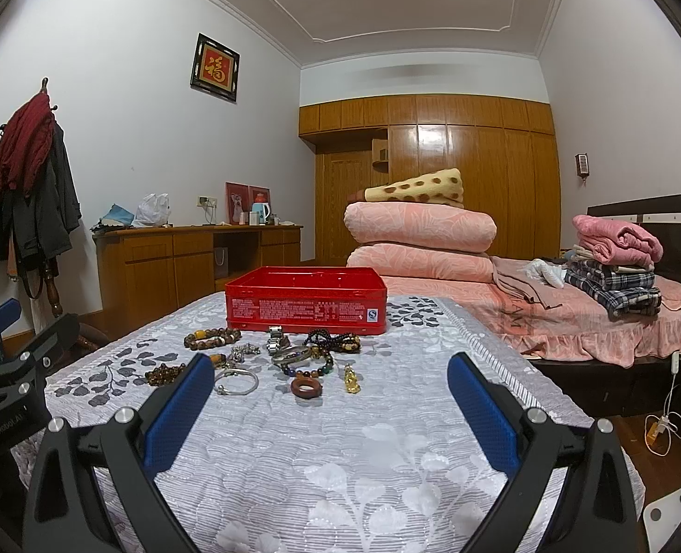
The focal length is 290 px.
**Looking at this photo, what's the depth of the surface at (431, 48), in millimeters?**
2954

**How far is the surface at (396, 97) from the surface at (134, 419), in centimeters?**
412.2

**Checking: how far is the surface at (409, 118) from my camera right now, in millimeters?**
3251

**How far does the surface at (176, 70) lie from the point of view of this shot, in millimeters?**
1722

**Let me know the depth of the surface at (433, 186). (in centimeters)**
114.4

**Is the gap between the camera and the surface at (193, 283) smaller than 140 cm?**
no

